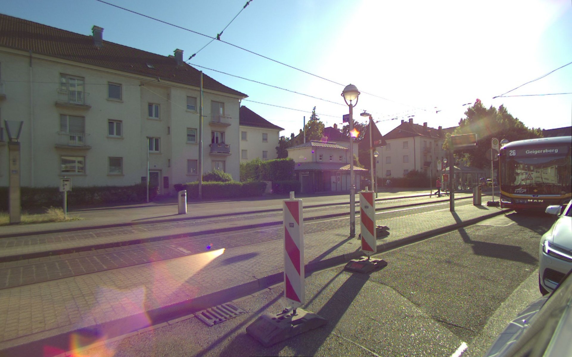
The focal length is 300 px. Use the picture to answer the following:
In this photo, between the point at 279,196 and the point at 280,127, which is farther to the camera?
the point at 280,127

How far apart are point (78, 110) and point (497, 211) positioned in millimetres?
26722

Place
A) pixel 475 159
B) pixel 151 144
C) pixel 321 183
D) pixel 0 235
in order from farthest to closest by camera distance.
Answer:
pixel 475 159 → pixel 321 183 → pixel 151 144 → pixel 0 235

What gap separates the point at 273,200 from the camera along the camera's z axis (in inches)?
864

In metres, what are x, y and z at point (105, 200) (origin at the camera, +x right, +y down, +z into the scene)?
(-11.76, 1.60, 19.68)

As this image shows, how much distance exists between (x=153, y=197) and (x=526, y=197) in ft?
71.8

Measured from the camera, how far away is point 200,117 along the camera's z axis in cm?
2369

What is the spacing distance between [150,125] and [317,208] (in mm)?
17838

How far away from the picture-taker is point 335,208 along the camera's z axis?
15893 millimetres

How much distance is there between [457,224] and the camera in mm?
9300

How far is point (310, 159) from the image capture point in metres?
35.7

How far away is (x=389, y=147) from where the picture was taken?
65515 mm

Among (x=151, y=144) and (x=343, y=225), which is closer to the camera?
(x=343, y=225)

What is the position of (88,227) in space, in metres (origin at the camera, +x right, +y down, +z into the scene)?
(-6.65, 1.73, 10.13)

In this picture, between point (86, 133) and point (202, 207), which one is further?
point (86, 133)

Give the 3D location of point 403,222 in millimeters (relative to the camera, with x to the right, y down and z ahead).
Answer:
(3850, 1457, 9403)

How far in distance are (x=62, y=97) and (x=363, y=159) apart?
2745 inches

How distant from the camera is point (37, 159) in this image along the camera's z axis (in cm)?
2045

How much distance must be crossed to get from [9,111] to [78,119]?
3.81 metres

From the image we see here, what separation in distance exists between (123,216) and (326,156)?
90.7ft

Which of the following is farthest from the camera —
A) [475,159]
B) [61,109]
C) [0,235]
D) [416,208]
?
[475,159]

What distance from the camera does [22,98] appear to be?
65.6 feet

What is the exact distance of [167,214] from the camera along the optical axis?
1334 centimetres
